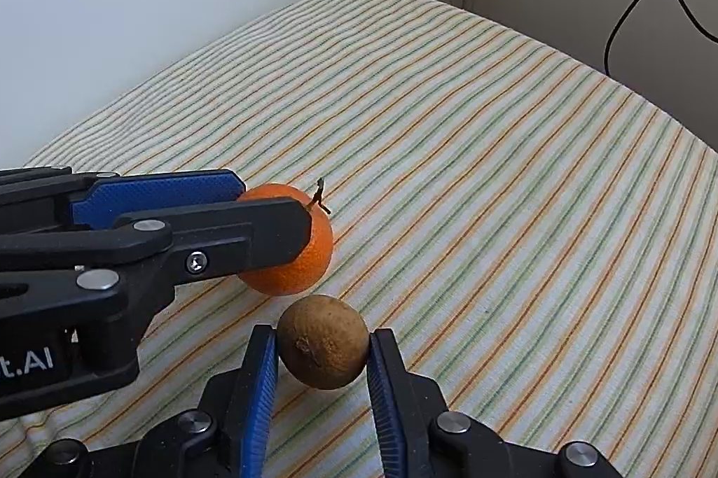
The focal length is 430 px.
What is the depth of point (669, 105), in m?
0.299
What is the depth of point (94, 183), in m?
0.109
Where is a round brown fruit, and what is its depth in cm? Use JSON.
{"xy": [323, 341], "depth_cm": 10.9}
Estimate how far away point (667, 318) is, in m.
0.117
